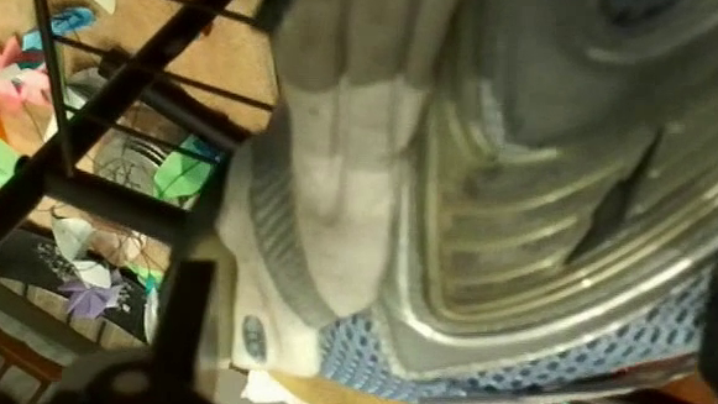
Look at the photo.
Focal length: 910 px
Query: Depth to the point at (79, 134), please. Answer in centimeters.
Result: 34.4 centimeters
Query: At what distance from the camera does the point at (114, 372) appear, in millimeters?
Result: 114 millimeters
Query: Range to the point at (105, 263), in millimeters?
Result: 850 millimeters
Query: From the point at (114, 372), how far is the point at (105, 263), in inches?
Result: 30.2 inches
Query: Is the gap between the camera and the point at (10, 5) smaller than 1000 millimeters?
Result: Yes
